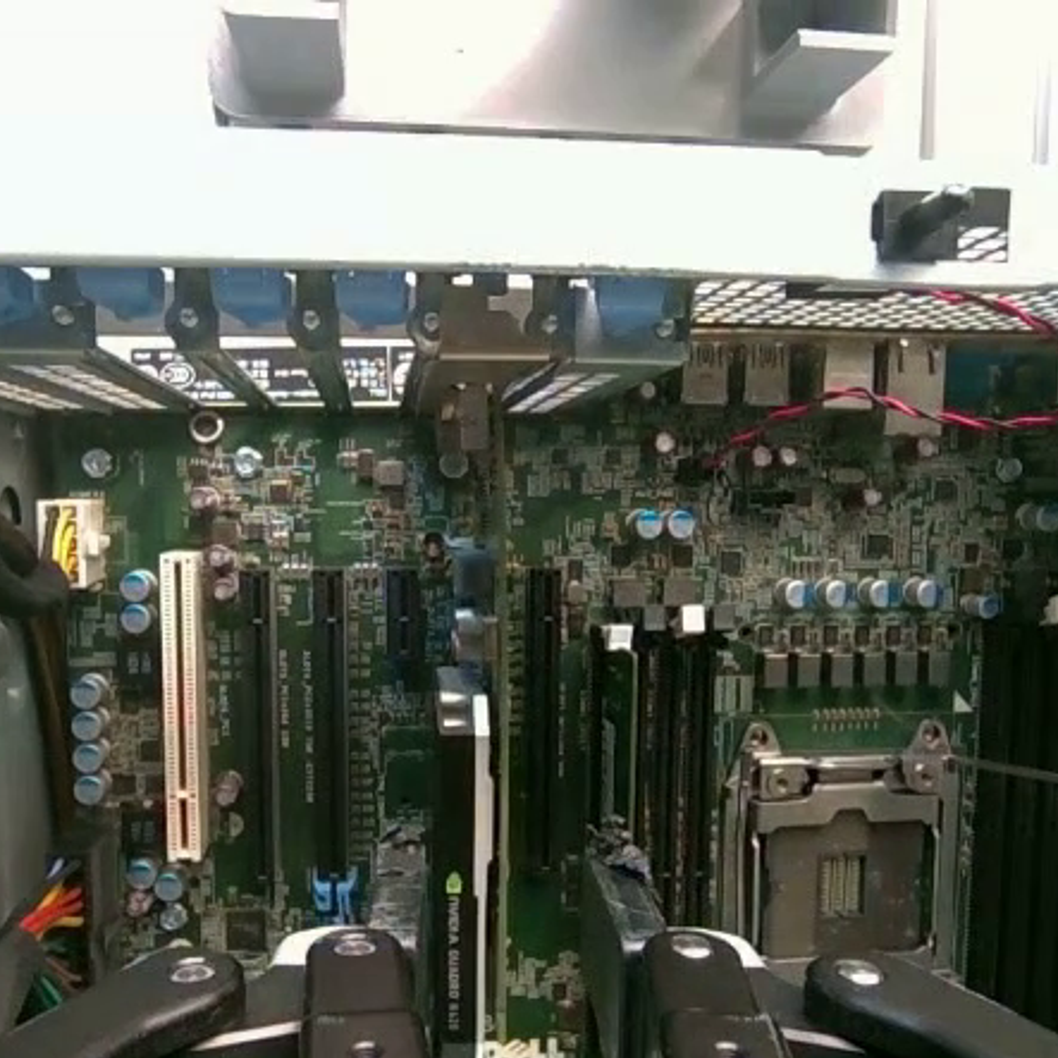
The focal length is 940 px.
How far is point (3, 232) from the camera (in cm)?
11.6
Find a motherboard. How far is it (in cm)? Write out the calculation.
Location: (385, 679)
Edge pixels: (77, 793), (977, 717)
Apparent size = √((977 − 77)² + (793 − 717)²) = 903 px
True size ≈ 27.1 cm
Distance from the camera = focal length × true size / apparent size = 940 × 27.1 / 903 = 28.2 cm
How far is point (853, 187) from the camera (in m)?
0.12
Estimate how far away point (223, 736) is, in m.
0.27
